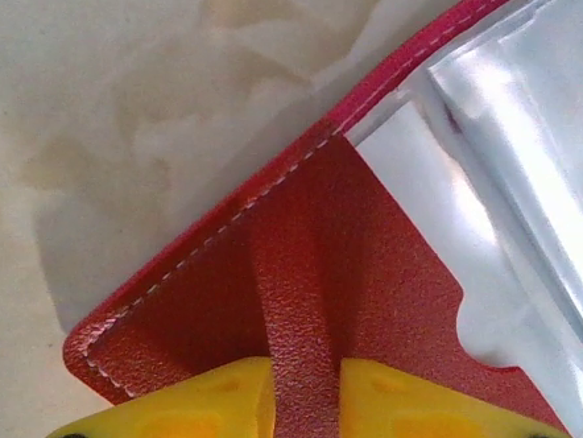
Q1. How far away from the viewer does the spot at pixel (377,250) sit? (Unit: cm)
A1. 9 cm

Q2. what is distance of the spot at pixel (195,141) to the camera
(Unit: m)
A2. 0.08 m

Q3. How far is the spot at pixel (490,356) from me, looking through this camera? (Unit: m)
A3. 0.11 m

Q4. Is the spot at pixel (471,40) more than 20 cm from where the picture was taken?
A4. no

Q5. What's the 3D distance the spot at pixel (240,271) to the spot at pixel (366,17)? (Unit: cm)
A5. 5 cm

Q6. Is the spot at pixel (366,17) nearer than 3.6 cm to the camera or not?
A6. no

